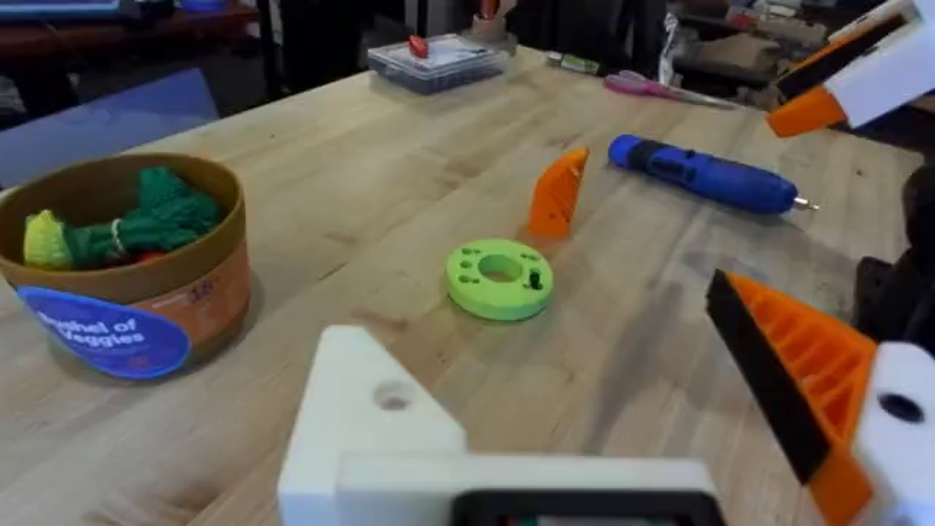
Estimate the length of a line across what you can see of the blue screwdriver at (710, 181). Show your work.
Real size ≈ 4.5 cm
Edges: (706, 197), (717, 158)
Size in the image = √((717 - 706)² + (197 - 158)²) = 41 px
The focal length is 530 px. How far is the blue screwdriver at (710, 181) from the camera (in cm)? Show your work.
Distance = focal length · real size / size in the image = 530 · 4.5 / 41 = 58.2 cm
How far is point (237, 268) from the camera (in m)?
0.35
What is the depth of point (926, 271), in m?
0.38
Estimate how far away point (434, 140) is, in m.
0.67
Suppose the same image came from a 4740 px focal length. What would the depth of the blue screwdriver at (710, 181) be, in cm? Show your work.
Distance = focal length · real size / size in the image = 4740 · 4.5 / 41 = 520.2 cm
